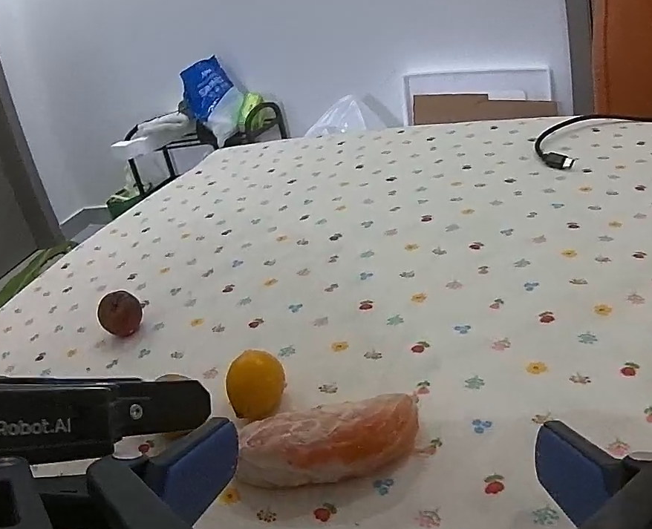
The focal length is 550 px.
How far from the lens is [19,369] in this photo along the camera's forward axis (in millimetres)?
298

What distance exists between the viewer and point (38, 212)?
2.548m

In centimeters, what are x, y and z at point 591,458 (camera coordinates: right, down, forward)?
(5.2, 3.8, 9.6)

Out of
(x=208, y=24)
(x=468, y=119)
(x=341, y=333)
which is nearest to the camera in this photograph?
(x=341, y=333)

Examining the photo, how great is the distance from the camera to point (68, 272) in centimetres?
40.2

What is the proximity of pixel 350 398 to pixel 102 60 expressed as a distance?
238.7 cm

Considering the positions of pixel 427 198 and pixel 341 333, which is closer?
pixel 341 333

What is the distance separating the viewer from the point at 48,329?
1.091 feet

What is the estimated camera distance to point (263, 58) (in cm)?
187.5

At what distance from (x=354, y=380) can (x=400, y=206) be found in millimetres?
162

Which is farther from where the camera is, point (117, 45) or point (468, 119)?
point (117, 45)

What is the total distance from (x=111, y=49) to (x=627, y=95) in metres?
2.188

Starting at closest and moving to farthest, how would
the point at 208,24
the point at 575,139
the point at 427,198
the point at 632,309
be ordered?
1. the point at 632,309
2. the point at 427,198
3. the point at 575,139
4. the point at 208,24

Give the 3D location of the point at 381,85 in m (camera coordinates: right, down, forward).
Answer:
(0.172, -0.588, 1.753)

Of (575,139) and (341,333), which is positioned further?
(575,139)

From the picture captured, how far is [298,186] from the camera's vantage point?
438mm

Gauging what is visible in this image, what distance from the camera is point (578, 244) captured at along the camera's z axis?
0.891ft

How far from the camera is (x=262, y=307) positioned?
11.54 inches

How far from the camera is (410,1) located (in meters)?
1.566

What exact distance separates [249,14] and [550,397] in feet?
6.219

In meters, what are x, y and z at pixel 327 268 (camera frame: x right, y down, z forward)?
(0.001, 0.002, 0.314)

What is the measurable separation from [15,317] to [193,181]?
0.220m

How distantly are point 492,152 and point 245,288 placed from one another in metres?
0.227
